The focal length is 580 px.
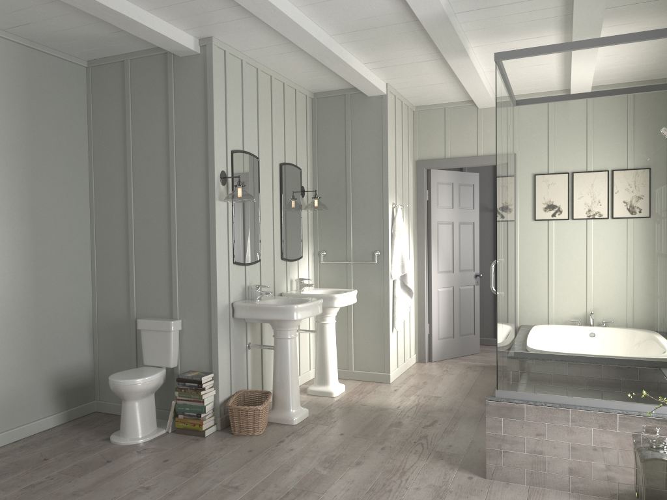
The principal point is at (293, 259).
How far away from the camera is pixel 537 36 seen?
162 inches

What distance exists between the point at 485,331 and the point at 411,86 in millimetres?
3402

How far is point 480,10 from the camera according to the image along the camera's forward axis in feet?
11.9

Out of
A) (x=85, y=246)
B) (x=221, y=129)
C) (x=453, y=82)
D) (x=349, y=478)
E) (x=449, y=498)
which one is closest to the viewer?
(x=449, y=498)

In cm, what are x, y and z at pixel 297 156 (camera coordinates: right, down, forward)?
(4, -94, 529)

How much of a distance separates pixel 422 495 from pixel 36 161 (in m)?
3.35

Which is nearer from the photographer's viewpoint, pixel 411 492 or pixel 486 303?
pixel 411 492

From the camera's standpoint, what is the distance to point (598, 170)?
2964 mm

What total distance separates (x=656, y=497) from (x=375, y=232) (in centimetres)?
316

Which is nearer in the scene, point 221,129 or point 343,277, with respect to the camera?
point 221,129

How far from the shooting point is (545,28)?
397cm

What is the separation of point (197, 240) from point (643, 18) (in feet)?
11.0

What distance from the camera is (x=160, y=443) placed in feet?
12.7

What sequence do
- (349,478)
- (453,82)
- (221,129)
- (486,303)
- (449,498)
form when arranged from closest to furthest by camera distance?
(449,498) → (349,478) → (221,129) → (453,82) → (486,303)

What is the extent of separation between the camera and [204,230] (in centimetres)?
412

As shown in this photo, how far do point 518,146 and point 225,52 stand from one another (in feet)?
7.20

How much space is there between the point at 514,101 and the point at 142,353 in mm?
3105

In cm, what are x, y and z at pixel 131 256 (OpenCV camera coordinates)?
(-124, -2, 440)

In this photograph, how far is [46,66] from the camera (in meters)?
4.18

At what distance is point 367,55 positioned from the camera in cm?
449

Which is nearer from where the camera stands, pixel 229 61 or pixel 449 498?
pixel 449 498

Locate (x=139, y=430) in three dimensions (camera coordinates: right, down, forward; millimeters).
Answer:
(-1051, 1170, 3936)

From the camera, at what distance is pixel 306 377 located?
547cm
